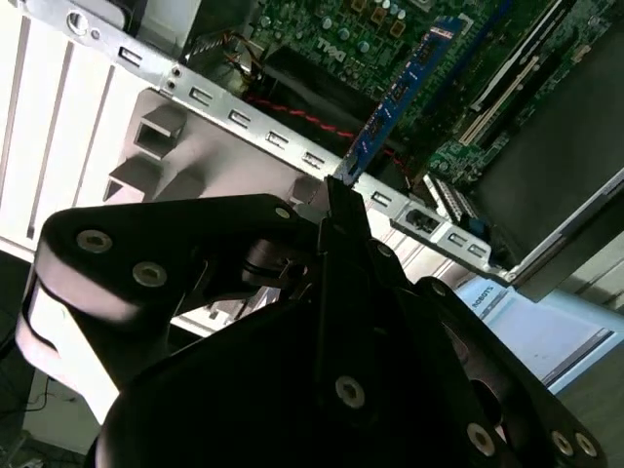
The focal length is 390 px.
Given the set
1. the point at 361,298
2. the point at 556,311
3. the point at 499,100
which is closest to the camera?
the point at 361,298

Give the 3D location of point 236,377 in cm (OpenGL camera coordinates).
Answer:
(-1.3, -2.6, -6.7)

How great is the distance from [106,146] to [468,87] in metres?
0.344

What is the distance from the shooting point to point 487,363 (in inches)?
4.07

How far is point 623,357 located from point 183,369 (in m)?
2.256

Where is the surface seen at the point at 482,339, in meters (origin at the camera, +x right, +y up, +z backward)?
(0.048, -0.031, -0.108)

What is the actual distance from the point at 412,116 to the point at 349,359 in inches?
12.34

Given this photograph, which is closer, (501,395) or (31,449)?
(501,395)

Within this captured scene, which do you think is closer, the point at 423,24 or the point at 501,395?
the point at 501,395

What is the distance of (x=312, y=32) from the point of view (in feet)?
1.036

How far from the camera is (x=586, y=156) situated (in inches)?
10.19

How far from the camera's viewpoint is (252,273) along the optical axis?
0.363 feet

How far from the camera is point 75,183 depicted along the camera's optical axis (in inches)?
16.41

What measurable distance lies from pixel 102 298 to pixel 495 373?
9.6 cm

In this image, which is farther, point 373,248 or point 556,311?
point 556,311

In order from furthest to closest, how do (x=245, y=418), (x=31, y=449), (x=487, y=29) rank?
1. (x=31, y=449)
2. (x=487, y=29)
3. (x=245, y=418)

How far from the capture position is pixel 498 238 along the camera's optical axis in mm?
293

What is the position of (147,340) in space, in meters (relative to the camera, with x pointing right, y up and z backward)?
(-0.032, -0.021, -0.075)

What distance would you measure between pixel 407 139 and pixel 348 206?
0.770 feet

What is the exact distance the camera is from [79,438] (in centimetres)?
198.0

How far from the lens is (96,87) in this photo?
0.362 m

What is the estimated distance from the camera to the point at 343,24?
312mm

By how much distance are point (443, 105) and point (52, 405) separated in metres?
2.249
